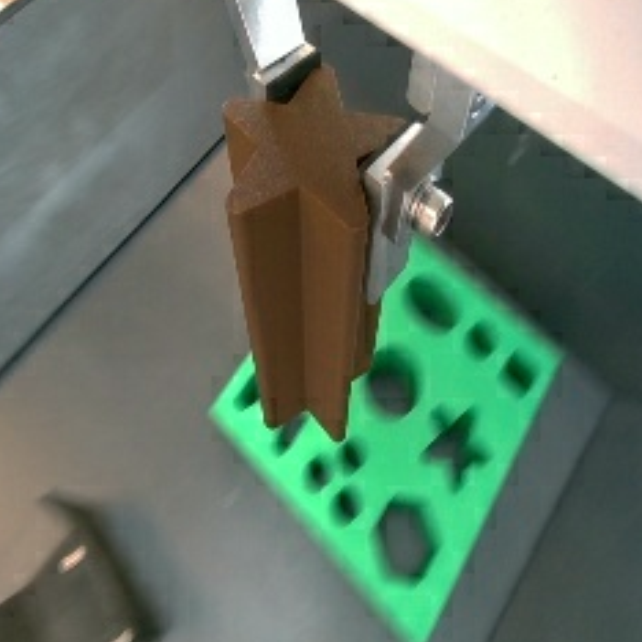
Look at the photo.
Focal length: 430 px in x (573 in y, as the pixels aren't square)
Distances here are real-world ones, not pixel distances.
Between the point at (283, 626) and the point at (484, 1), the distance is 40.3 cm.
The point at (484, 1) lies at roughly 6.5 cm from the camera.
Measured in 3D, the distance from the point at (577, 599) to the point at (124, 237) is 53.1 cm.
The direct distance between the point at (311, 508) and the point at (519, 454) works out to 21.1 cm.
The depth at the point at (124, 237) is 51.1 cm.
